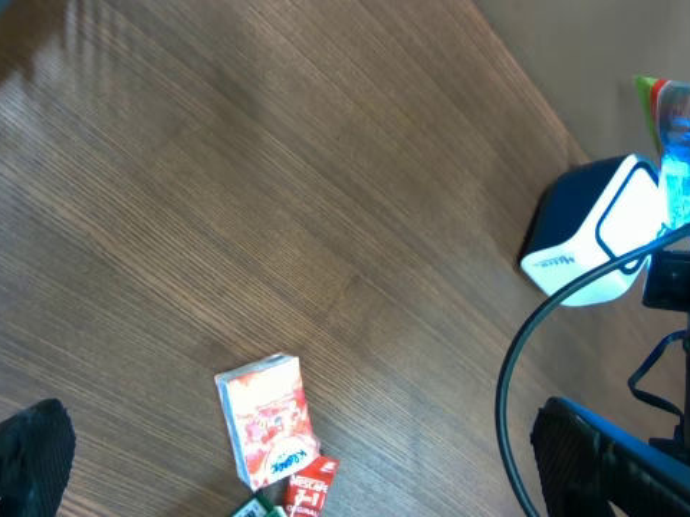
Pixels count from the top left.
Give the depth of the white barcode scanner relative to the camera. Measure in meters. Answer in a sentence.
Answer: It's 0.389 metres away.
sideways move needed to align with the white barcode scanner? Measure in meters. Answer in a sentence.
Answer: It's 0.246 metres right.
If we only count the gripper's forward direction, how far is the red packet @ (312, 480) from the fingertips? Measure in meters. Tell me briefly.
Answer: About 0.158 metres along the axis.
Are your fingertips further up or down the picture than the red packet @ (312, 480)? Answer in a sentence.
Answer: The fingertips are further up in the picture.
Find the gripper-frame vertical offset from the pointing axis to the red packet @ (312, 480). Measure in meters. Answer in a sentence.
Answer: It's 0.216 metres down in the gripper's frame.
